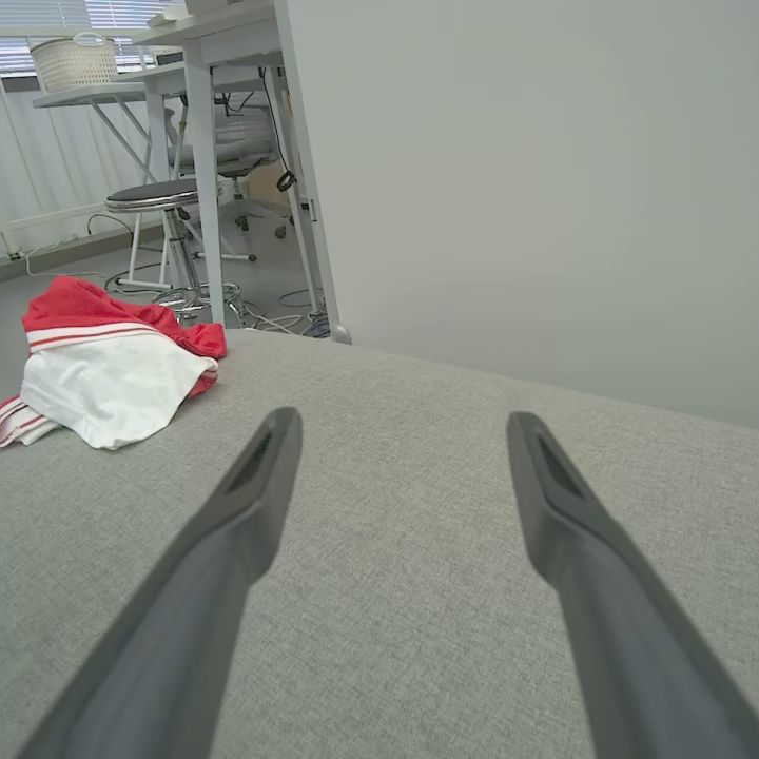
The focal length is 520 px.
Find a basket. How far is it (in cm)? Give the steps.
Position in the image: (77, 64)
Opposite edges: (35, 68), (115, 54)
Span in pixels = √((115 − 35)² + (68 − 54)²) = 81 px
True span ≈ 28.0 cm
Distance from the camera = focal length × true span / span in pixels = 520 × 28.0 / 81 = 179.8 cm
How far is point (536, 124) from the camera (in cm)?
54.4
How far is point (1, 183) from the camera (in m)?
2.701
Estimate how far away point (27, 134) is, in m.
2.701
